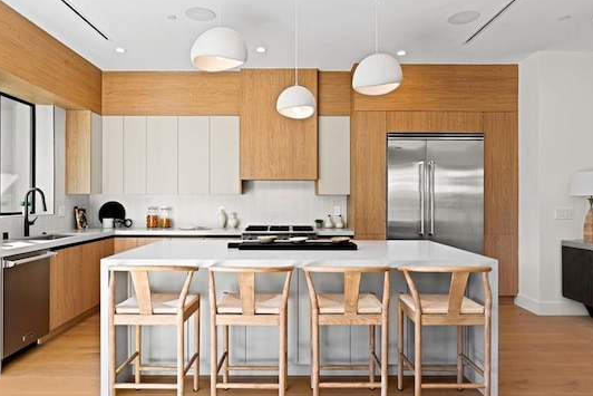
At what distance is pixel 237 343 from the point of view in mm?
3061

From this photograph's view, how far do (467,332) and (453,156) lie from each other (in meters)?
2.59

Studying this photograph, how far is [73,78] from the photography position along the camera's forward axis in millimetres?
4590

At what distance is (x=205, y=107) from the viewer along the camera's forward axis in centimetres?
541

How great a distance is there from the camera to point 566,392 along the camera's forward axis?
9.65 feet

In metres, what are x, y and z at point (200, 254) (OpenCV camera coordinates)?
(-0.61, 0.36, 2.88)

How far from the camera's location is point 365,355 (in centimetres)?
311

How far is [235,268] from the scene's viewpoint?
2.54 m

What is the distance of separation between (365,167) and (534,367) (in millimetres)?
2579

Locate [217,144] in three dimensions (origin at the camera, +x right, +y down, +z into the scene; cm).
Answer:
(-94, -64, 542)

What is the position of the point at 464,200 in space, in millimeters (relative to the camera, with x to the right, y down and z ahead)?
(1861, 25, 5175)

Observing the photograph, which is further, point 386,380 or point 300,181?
point 300,181

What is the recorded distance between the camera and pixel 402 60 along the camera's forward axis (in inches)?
200

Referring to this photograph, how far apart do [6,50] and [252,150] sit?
8.57 ft

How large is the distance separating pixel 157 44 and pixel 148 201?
2.08 m

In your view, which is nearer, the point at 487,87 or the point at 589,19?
the point at 589,19

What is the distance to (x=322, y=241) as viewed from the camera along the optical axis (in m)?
3.33

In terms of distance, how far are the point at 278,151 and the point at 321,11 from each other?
1931mm

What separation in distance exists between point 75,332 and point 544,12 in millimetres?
4884

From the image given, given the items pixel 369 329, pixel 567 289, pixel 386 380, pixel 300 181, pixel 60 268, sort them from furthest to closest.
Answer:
pixel 300 181, pixel 567 289, pixel 60 268, pixel 369 329, pixel 386 380

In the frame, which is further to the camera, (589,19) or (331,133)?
(331,133)

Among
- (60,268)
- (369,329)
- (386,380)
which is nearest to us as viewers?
(386,380)

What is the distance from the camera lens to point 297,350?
3.03 m
